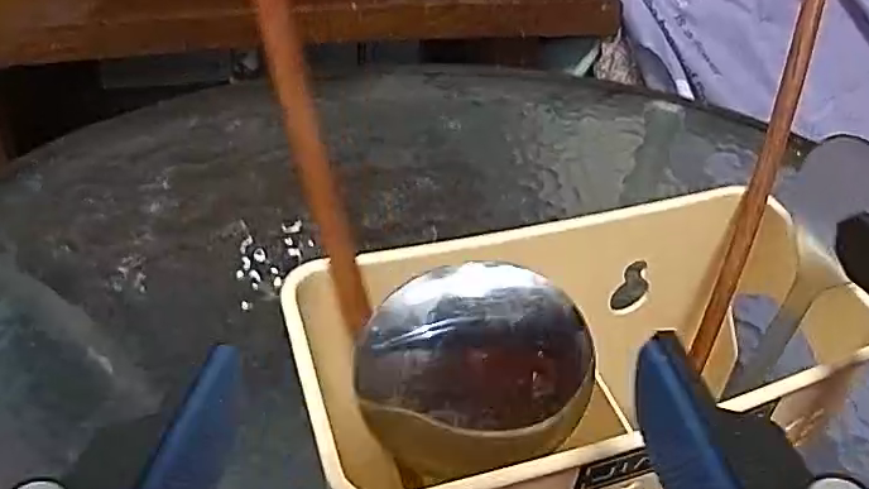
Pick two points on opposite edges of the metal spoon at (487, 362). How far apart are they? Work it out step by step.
Actual size ≈ 4.8 cm
Opposite edges: (356, 396), (590, 336)
Size in pixels = sqrt((590 - 356)^2 + (396 - 336)^2) = 242 px
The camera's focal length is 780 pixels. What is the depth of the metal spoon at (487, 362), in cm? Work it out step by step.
Distance from the camera = focal length * actual size / size in pixels = 780 * 4.8 / 242 = 15.5 cm
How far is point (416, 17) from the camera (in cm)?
73.6
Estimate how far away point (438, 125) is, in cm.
54.7
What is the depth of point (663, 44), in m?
0.77
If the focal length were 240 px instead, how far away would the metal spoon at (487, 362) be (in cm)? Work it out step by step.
Distance from the camera = focal length * actual size / size in pixels = 240 * 4.8 / 242 = 4.8 cm
